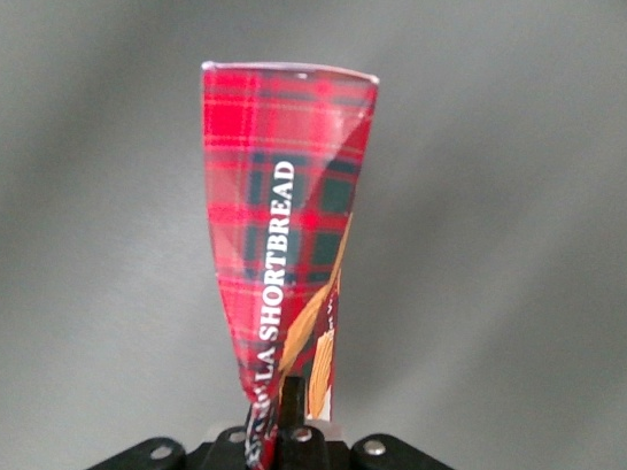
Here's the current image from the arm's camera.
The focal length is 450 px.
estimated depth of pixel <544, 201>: 0.334 metres
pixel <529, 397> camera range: 0.349 metres
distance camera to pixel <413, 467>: 0.099 metres
